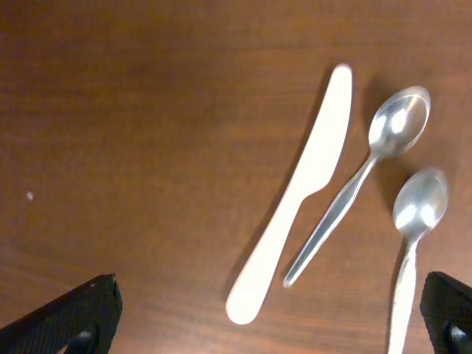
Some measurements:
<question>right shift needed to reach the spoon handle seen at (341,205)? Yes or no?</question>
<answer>yes</answer>
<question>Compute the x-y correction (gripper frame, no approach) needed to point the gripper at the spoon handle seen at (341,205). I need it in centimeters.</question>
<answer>Go 4.4 centimeters right and 3.3 centimeters down.</answer>
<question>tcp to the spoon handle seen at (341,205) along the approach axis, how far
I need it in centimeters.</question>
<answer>Roughly 10.4 centimeters ahead of the tips.</answer>
